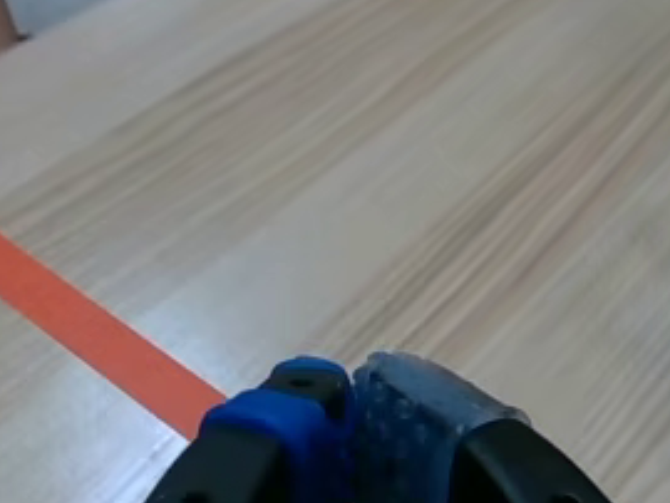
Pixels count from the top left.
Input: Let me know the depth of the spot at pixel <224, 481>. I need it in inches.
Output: 3.3 inches
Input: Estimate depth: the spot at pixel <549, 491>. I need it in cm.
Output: 8.3 centimeters
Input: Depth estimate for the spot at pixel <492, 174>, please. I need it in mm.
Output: 393 millimeters
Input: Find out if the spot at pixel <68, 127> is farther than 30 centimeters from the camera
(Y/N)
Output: Y
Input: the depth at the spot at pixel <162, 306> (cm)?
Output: 32.8 centimeters
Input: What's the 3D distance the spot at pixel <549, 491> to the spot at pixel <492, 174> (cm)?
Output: 31.7 centimeters
